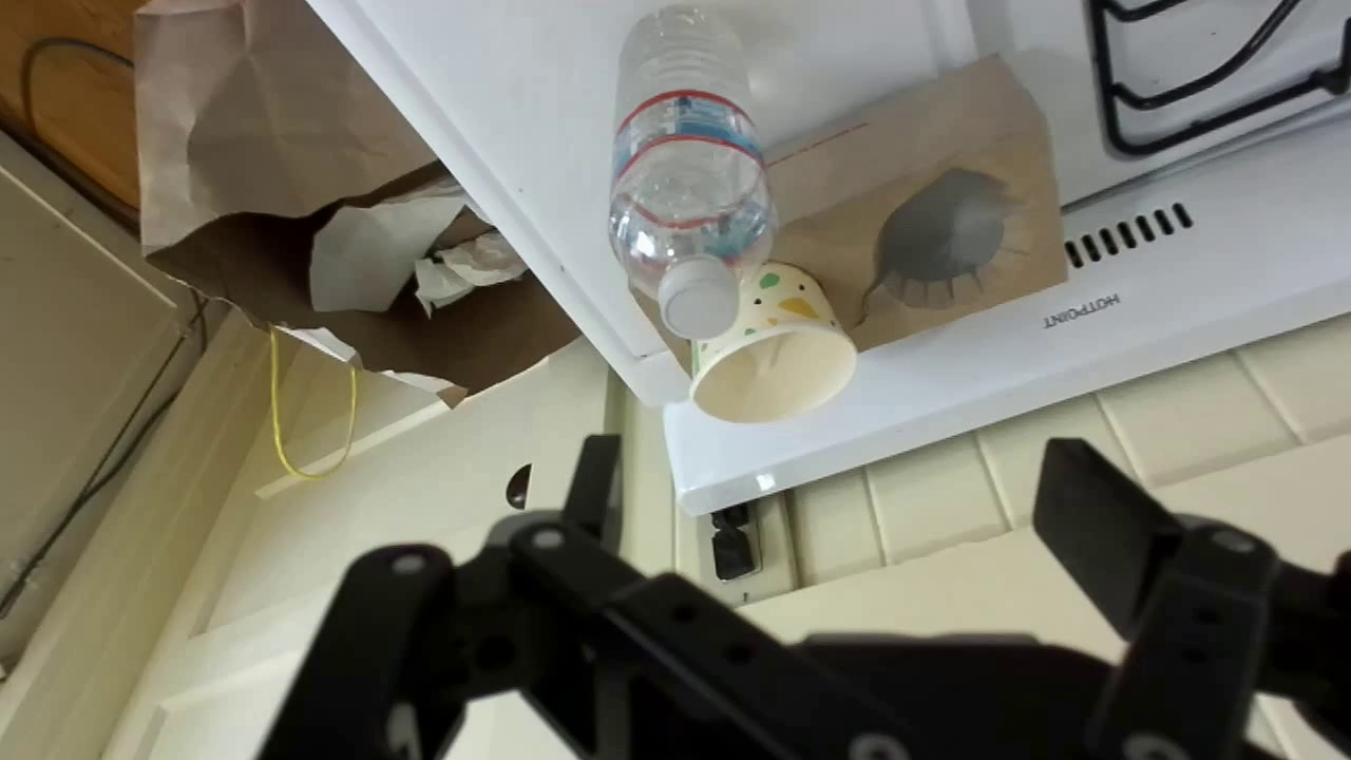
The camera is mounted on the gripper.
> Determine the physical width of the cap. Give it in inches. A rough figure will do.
1 inch
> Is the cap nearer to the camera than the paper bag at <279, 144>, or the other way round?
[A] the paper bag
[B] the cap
B
